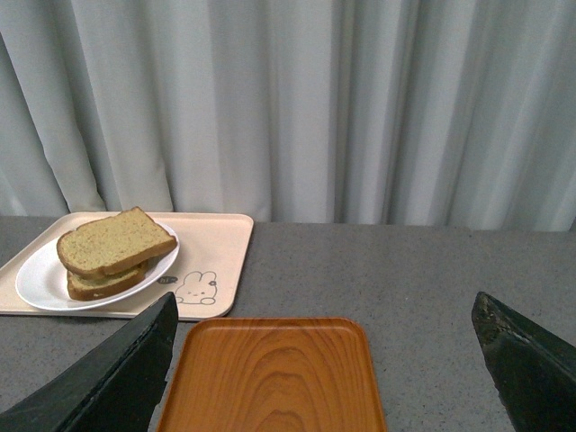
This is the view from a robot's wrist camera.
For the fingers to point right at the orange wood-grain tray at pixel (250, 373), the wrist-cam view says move down.
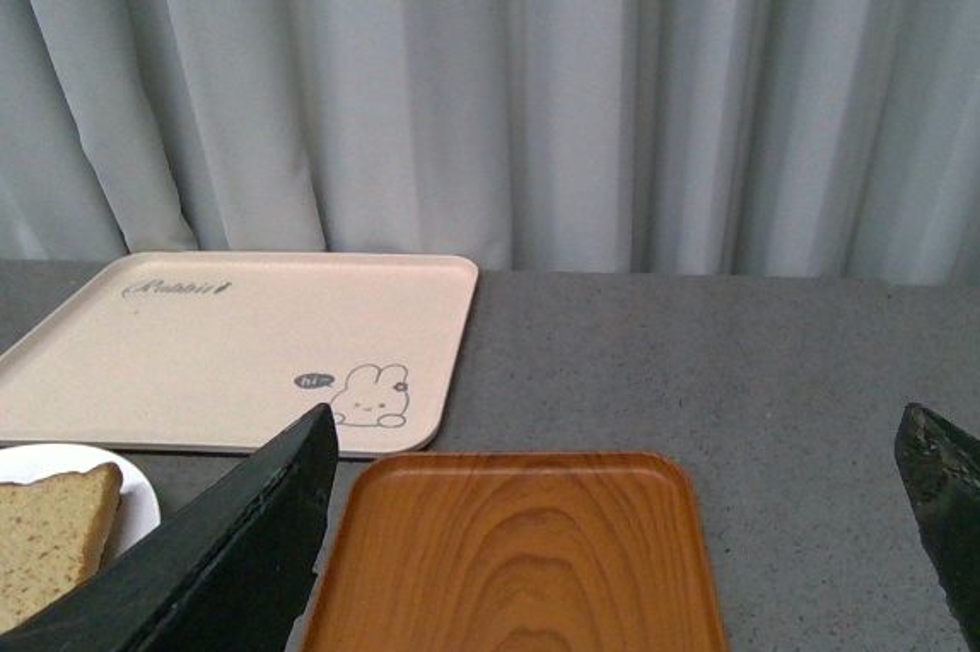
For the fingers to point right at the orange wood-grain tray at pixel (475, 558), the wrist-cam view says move down.
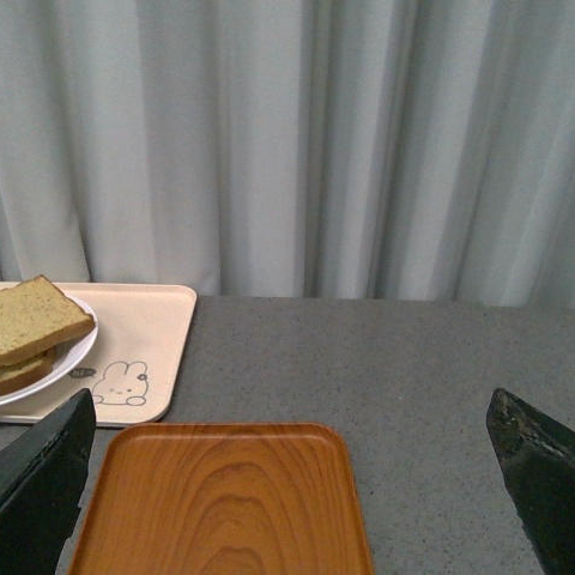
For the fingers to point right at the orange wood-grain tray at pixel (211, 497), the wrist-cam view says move down.
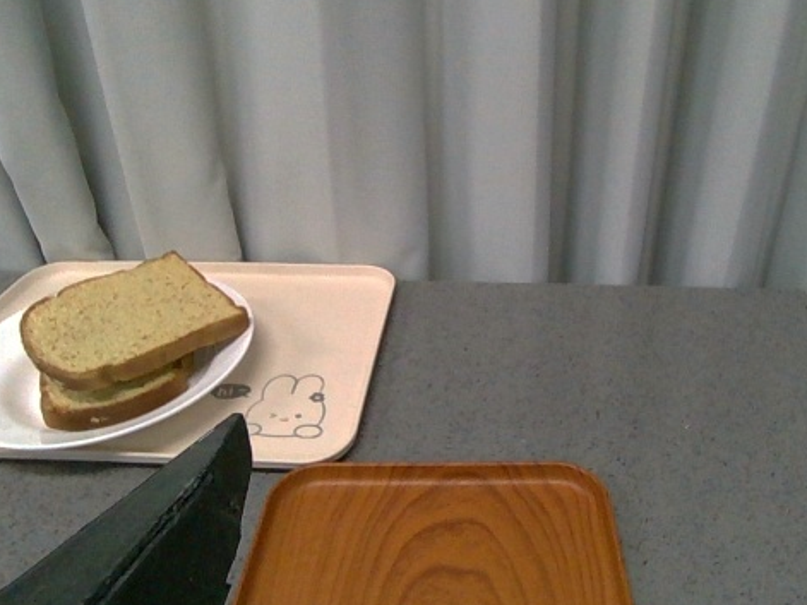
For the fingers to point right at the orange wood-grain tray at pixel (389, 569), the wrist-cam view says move down.
